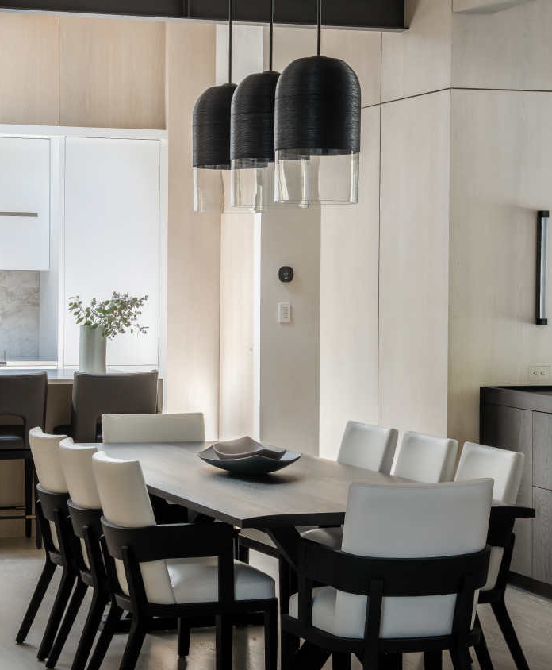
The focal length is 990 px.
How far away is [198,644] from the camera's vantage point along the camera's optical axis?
3.95 meters

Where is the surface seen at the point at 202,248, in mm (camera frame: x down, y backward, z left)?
(-713, -8222, 609)

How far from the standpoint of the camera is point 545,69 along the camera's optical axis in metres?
5.17

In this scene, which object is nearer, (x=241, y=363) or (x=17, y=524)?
(x=17, y=524)

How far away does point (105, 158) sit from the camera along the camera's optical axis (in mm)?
8114

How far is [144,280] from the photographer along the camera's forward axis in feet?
26.9

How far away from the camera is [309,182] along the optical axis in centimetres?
336

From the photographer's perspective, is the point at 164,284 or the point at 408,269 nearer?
the point at 408,269

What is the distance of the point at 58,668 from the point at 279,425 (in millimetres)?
3696

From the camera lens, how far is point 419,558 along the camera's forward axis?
2.70m

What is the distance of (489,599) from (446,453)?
630 millimetres

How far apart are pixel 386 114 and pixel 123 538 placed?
11.2 ft

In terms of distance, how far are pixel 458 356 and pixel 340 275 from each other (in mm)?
1237

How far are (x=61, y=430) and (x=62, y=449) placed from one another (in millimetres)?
2531

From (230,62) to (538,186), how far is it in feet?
7.24

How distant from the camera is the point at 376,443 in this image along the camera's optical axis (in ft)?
13.7

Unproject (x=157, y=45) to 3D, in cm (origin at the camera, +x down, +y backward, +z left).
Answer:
(-241, -832, 99)

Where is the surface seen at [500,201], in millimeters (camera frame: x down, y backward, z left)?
(-693, -5191, -1166)

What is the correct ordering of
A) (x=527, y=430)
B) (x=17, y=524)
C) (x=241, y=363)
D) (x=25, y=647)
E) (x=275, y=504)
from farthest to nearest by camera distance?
(x=241, y=363)
(x=17, y=524)
(x=527, y=430)
(x=25, y=647)
(x=275, y=504)

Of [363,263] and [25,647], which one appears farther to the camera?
[363,263]

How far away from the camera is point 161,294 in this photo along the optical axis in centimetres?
827

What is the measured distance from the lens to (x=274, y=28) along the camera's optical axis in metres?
6.94

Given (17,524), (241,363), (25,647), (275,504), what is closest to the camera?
(275,504)
